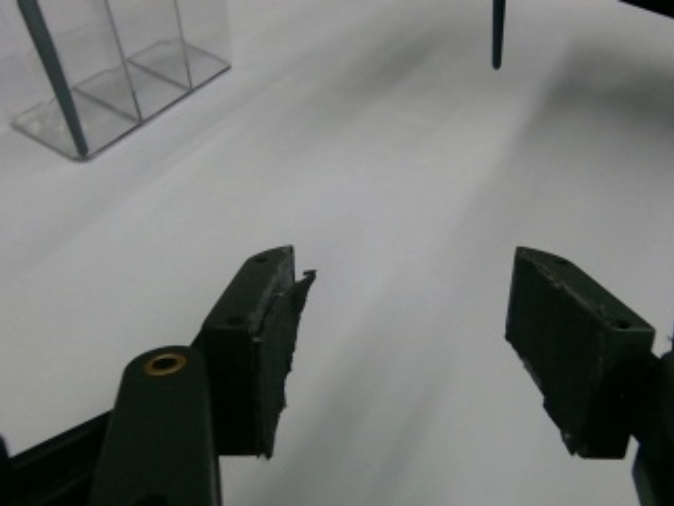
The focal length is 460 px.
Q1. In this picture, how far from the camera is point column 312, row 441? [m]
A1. I'd say 0.174 metres.

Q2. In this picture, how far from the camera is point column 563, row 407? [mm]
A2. Maybe 78 millimetres.

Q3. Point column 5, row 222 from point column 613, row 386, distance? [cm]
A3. About 25.6 centimetres apart.

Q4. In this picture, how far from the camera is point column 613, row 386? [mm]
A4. 69 millimetres.

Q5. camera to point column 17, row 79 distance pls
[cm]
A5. 22.3 centimetres.

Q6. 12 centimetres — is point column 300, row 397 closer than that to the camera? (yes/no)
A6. no

